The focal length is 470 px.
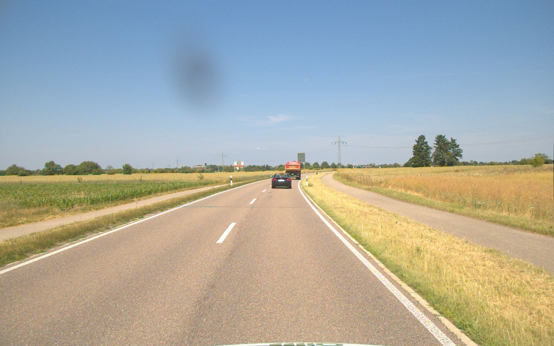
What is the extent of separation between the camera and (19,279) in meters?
6.51

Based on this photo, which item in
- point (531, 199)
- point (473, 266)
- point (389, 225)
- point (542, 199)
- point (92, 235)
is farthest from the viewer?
point (531, 199)

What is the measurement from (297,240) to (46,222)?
46.0 feet

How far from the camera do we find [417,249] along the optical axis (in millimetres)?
9059

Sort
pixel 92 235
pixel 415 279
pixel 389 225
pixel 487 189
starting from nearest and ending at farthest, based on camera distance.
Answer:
pixel 415 279, pixel 92 235, pixel 389 225, pixel 487 189

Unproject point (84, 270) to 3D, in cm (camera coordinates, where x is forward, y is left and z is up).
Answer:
(714, 302, -147)

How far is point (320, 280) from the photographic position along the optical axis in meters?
6.53

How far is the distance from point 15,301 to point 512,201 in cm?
1793

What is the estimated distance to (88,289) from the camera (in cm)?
604

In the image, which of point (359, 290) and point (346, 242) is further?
point (346, 242)

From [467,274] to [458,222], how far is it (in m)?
10.2

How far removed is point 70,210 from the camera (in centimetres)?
2596

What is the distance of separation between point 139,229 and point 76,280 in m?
5.62

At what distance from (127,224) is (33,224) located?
26.8 feet

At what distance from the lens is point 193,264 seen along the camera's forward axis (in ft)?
25.2

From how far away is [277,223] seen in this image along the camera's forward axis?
13.7 metres

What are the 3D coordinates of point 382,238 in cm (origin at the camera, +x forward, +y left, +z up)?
(1055, -229, -147)

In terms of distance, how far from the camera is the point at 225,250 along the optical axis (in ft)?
29.7

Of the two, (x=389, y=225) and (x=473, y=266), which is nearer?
(x=473, y=266)

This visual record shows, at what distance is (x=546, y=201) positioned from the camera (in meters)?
16.5

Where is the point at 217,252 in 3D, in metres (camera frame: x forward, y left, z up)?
(8.83, 1.21, -1.49)

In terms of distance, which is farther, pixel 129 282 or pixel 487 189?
pixel 487 189

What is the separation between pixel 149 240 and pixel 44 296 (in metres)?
4.60
